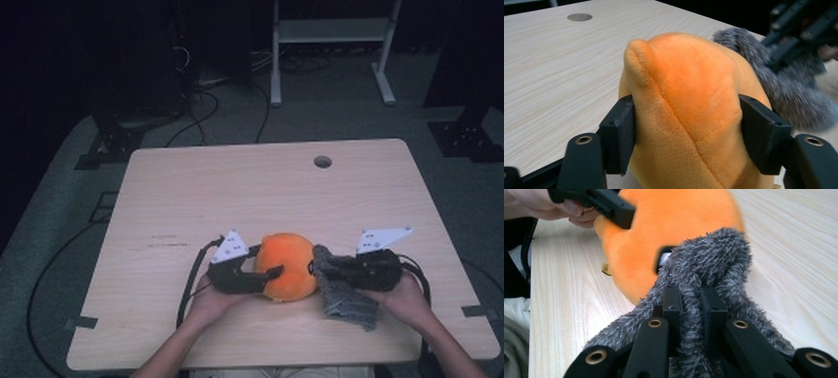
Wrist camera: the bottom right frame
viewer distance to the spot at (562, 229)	30 cm
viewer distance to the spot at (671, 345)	7 cm
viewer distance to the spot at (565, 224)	31 cm
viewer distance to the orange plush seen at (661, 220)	14 cm
